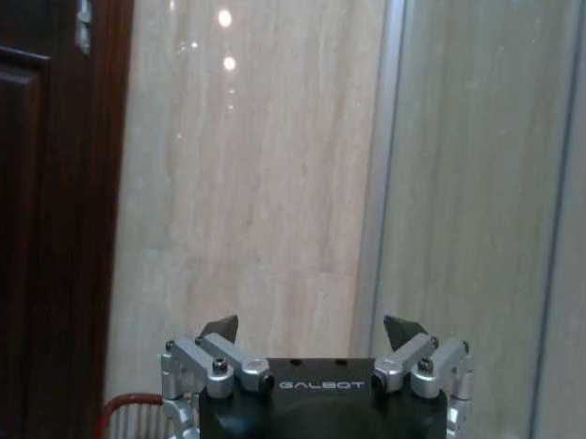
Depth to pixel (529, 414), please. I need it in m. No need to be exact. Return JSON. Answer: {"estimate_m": 0.31}
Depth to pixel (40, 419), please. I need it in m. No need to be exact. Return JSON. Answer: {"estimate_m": 0.65}
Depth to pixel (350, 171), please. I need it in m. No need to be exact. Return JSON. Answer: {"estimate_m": 0.65}
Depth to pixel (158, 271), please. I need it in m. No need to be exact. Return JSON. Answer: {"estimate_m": 0.59}
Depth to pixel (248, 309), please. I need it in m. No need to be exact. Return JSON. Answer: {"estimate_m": 0.62}
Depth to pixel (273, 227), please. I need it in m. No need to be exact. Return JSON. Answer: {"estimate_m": 0.62}
